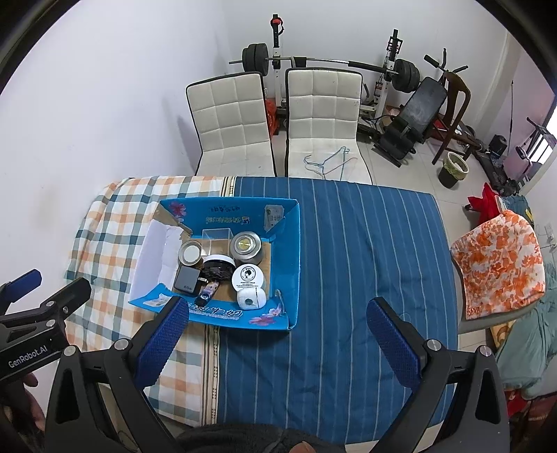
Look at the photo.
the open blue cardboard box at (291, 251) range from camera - 407 mm
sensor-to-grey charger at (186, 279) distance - 448 mm
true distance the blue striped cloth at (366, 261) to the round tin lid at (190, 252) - 421 mm
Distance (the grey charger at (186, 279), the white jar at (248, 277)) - 146 mm
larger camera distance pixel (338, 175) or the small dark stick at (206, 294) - pixel (338, 175)
